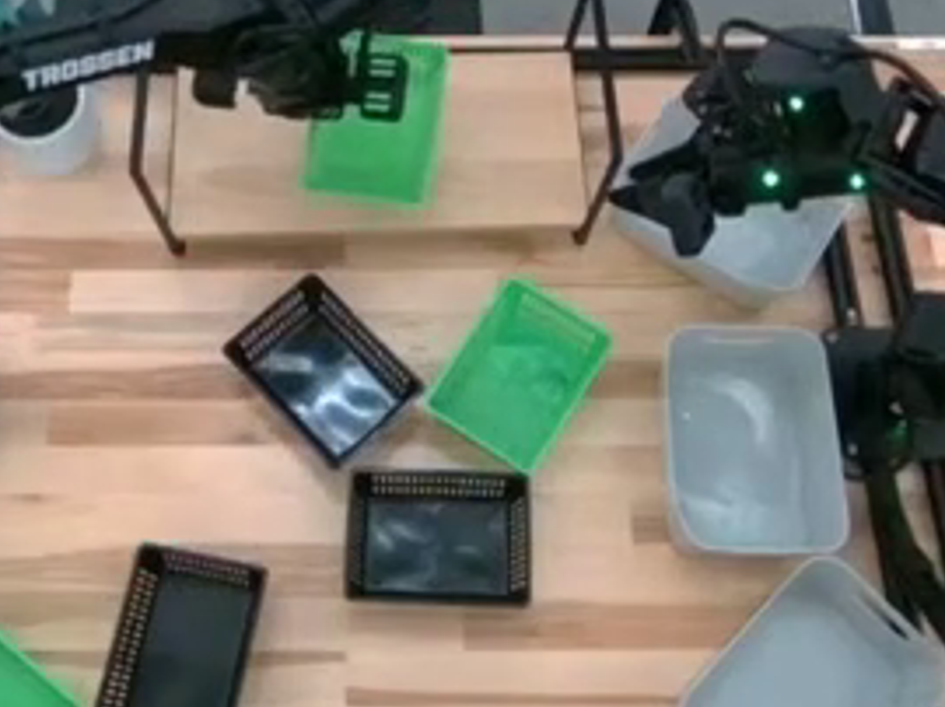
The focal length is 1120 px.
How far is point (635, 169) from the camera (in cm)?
93.3
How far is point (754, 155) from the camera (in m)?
0.82
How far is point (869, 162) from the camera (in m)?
0.74
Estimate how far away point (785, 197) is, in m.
0.82
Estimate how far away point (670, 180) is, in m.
0.80
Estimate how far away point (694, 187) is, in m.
0.79
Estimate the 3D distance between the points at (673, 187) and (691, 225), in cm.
3.1
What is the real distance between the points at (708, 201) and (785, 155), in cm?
6.4
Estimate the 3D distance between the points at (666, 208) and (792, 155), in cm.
10.0
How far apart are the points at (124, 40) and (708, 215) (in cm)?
43.0
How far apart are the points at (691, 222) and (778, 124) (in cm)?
11.1
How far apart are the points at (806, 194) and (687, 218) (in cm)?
9.7
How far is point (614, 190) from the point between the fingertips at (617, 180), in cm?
3.4
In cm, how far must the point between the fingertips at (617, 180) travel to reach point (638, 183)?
5.5
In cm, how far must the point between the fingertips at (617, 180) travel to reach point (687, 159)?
5.8
